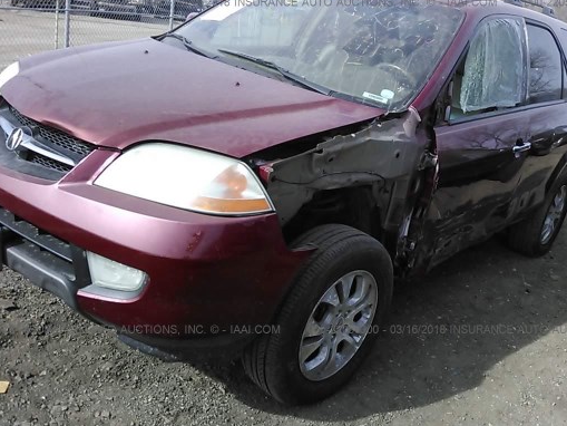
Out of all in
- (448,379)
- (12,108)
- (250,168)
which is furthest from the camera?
(448,379)

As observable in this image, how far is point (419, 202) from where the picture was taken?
3.06 metres

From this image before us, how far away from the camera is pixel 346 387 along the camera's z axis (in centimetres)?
299

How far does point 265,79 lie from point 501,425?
2.00 meters

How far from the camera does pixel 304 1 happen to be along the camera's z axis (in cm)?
359

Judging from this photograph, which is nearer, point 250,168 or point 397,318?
point 250,168

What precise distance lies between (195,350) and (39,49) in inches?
422

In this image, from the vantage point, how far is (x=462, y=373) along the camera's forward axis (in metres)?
3.25

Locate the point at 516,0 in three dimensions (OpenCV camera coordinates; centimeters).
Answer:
(162, -148, 419)

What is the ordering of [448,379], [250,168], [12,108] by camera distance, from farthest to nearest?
[448,379] → [12,108] → [250,168]

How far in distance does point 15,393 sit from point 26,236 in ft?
2.39

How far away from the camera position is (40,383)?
2715mm

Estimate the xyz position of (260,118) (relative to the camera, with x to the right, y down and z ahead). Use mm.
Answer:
(-95, -382, 2481)

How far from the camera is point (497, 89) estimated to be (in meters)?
3.52

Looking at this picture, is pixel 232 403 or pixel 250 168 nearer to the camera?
pixel 250 168

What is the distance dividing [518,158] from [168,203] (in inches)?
95.4

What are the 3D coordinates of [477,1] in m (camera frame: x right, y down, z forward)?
(1.14, -1.24, 3.55)

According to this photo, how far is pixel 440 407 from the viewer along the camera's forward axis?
116 inches

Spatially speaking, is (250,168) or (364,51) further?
(364,51)

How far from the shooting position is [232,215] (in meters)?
2.17

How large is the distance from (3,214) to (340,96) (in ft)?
5.19

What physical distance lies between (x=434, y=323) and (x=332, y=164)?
164 centimetres

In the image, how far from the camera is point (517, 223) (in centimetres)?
472
